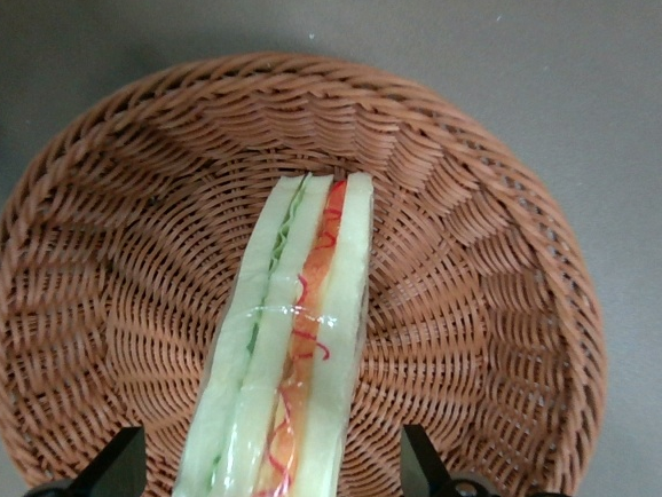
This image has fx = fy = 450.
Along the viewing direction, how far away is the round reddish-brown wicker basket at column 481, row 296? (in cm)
22.4 centimeters.
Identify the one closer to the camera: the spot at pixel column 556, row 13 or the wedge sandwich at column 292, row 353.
The wedge sandwich at column 292, row 353.
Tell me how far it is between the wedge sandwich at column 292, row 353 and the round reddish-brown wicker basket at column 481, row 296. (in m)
0.117 meters.
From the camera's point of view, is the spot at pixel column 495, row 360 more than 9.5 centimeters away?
Yes.
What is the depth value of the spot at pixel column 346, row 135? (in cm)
19.8 centimeters.
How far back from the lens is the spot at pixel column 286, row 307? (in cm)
15.9 centimeters.
